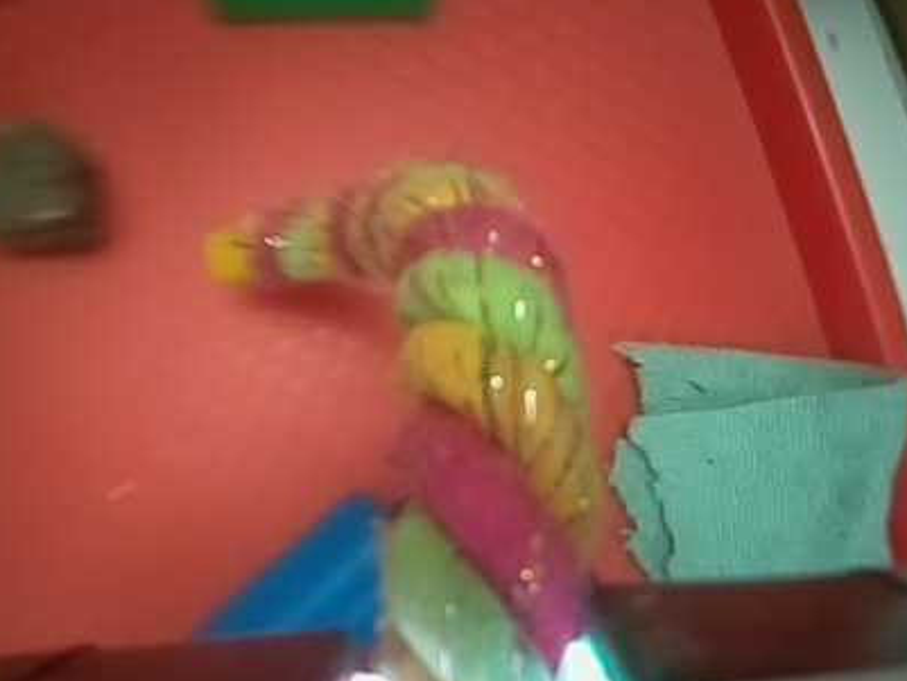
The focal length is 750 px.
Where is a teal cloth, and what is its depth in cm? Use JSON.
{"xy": [756, 460], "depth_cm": 22.1}
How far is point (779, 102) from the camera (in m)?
0.215
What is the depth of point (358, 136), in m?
0.210
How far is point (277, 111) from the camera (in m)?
0.207
